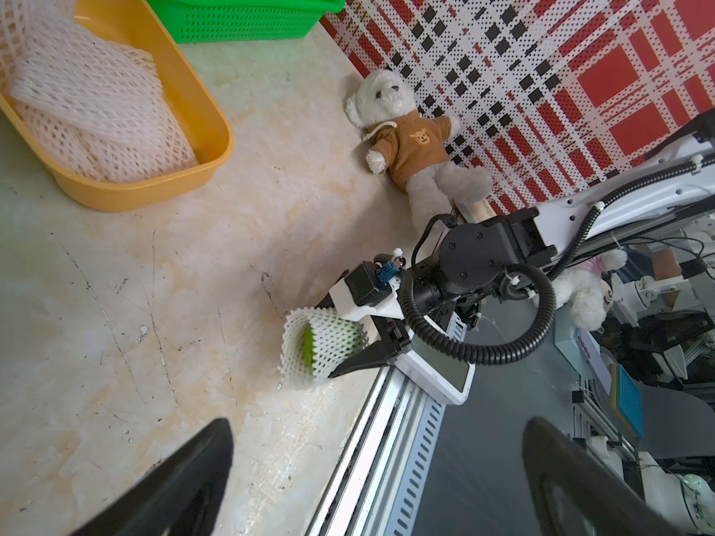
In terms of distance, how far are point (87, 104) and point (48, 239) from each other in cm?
11.6

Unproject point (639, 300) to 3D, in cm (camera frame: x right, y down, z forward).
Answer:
(109.3, 11.8, 109.6)

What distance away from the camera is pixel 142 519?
0.065 meters

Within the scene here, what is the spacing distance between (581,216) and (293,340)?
1.080 ft

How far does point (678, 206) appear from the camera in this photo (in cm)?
29.9

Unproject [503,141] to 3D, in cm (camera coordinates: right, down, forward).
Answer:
(33.3, -26.8, 66.0)

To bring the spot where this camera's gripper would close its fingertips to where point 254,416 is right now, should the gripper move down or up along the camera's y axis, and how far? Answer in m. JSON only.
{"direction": "down", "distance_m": 0.097}

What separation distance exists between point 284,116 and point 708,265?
893 mm

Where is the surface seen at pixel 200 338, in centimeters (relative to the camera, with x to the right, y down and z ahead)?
(-16.1, 6.8, 32.4)

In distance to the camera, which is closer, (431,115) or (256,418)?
(256,418)

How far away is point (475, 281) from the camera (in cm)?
26.6

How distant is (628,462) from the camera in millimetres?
723

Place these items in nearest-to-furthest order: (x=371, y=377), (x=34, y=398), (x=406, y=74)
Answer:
(x=34, y=398) < (x=371, y=377) < (x=406, y=74)

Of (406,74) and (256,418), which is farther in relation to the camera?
(406,74)

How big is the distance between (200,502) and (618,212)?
403 mm

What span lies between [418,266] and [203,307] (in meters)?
0.236

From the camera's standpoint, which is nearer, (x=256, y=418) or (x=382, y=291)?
(x=382, y=291)

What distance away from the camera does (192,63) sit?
431mm

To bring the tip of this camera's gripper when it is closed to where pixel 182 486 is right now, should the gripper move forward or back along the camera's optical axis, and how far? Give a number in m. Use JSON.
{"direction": "back", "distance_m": 0.019}

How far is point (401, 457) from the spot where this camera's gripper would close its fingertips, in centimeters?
35.9

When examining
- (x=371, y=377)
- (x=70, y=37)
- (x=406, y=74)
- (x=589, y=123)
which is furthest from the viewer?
(x=406, y=74)

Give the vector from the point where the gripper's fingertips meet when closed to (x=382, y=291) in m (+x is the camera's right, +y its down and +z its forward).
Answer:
(0.016, -0.030, 0.168)

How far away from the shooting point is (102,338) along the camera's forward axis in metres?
0.283

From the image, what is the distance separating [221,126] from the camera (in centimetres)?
35.2

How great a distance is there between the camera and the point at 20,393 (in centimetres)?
24.7

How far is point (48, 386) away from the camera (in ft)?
0.839

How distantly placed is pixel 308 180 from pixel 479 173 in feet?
1.031
